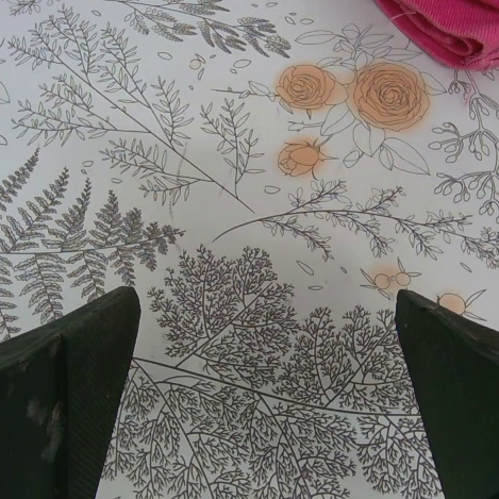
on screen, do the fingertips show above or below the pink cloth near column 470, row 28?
The fingertips appear below the pink cloth near column 470, row 28 in the frame.
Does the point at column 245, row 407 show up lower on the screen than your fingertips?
Yes.
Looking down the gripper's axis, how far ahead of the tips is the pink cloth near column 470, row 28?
Still 10.7 centimeters.
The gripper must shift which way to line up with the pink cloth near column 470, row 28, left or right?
Confirmed: right.
